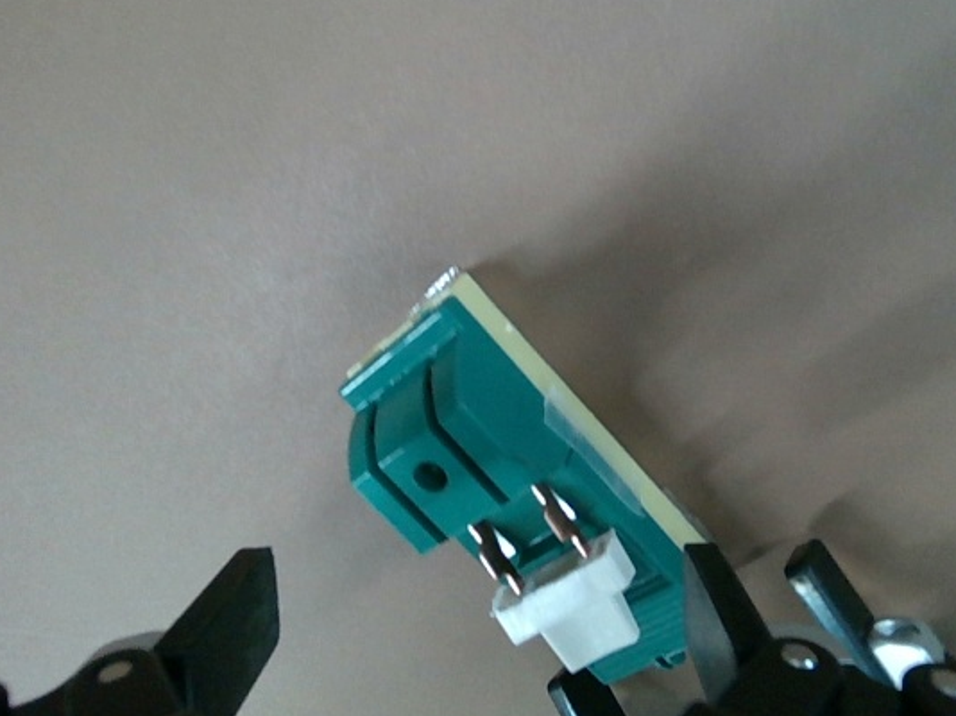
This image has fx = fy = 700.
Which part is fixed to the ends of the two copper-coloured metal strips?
A white T-shaped plastic piece is on the ends of the strips.
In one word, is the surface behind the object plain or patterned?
Plain
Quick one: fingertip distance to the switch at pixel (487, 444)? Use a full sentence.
Measured from the fingertips, the switch at pixel (487, 444) is 2.8 cm away.
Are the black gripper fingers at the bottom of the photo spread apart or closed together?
Spread apart
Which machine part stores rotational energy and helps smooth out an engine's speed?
A flywheel
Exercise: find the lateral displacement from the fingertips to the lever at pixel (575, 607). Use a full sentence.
Seen from the wrist camera, the lever at pixel (575, 607) is offset from the fingertips by 2.3 cm to the right.
